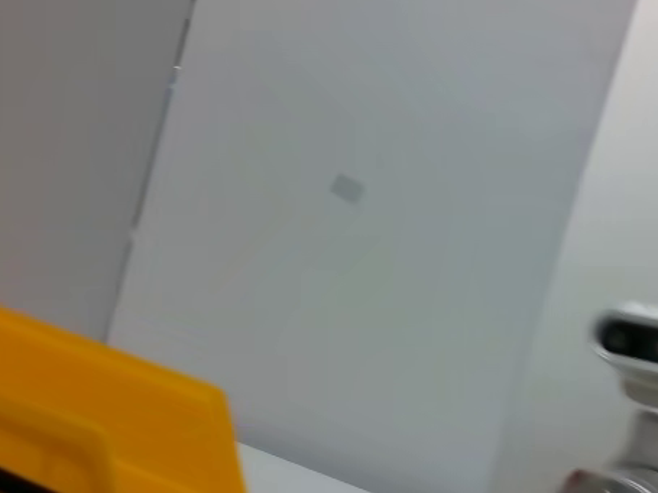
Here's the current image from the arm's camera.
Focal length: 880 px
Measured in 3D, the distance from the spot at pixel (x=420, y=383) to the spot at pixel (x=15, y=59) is 44.7 cm.
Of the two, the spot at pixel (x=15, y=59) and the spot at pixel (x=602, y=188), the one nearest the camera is the spot at pixel (x=15, y=59).
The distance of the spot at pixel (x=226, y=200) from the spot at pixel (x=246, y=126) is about 7.4 cm.
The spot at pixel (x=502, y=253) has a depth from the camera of 81.2 cm.
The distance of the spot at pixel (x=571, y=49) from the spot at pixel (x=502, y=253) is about 19.0 cm.
